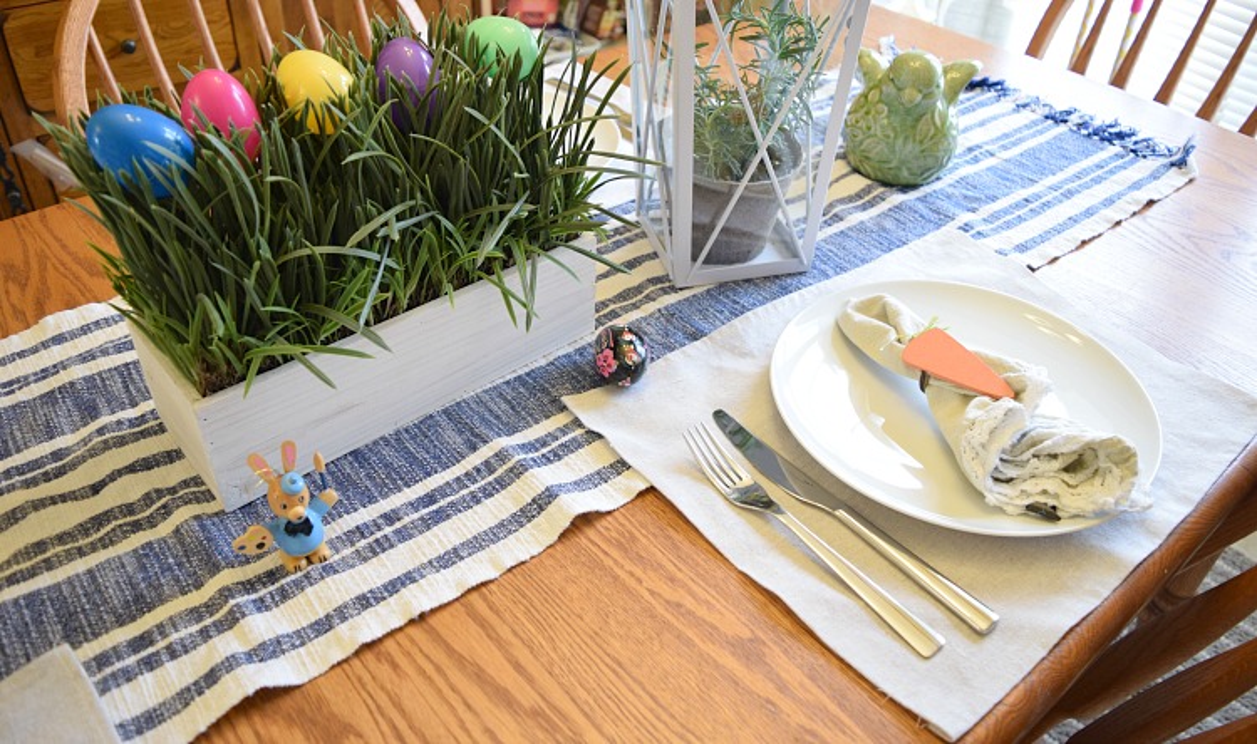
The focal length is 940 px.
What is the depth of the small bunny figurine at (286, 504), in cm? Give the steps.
Endpoints: (290, 440), (290, 572)
Physical span ≈ 8.7 cm
Span in the image = 572 − 440 = 132 px
Depth = focal length × physical span ÷ span in the image = 940 × 8.7 ÷ 132 = 62.0 cm
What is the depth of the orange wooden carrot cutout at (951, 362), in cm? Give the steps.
Endpoints: (917, 334), (1013, 398)
Physical span ≈ 9.1 cm
Span in the image = √((1013 − 917)² + (398 − 334)²) = 115 px
Depth = focal length × physical span ÷ span in the image = 940 × 9.1 ÷ 115 = 74.4 cm
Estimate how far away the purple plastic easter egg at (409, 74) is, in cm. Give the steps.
Endpoints: (390, 40), (410, 127)
Physical span ≈ 6.9 cm
Span in the image = √((410 − 390)² + (127 − 40)²) = 89 px
Depth = focal length × physical span ÷ span in the image = 940 × 6.9 ÷ 89 = 72.9 cm
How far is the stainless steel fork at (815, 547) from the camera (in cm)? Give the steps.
Endpoints: (685, 433), (931, 658)
Physical span ≈ 23.7 cm
Span in the image = √((931 − 685)² + (658 − 433)²) = 333 px
Depth = focal length × physical span ÷ span in the image = 940 × 23.7 ÷ 333 = 66.9 cm
